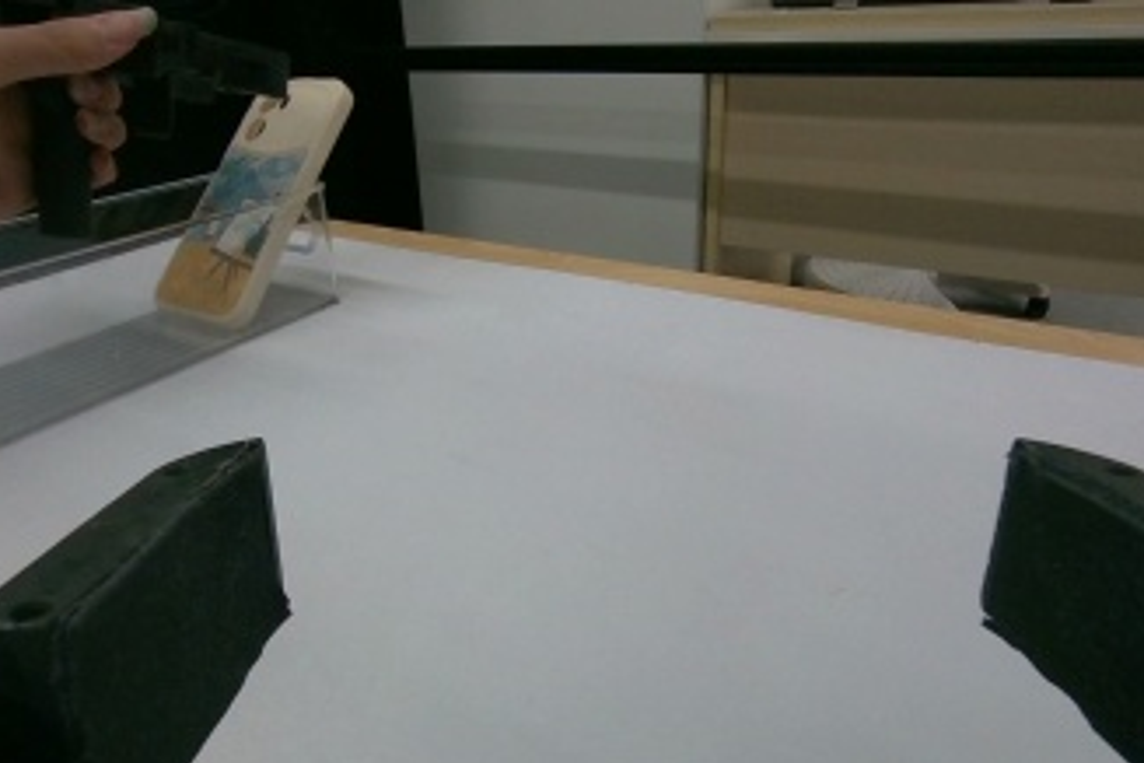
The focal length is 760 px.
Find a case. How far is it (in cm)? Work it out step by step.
Pixel: (257, 201)
Endpoints: (197, 315), (318, 79)
Apparent size = √((318 − 197)² + (315 − 79)²) = 265 px
Real size ≈ 16.6 cm
Distance from the camera = focal length × real size / apparent size = 760 × 16.6 / 265 = 47.6 cm
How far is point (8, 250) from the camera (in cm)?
38.8
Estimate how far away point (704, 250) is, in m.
1.558
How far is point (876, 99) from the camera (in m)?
1.293
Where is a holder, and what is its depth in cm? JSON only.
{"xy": [47, 376], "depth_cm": 39.5}
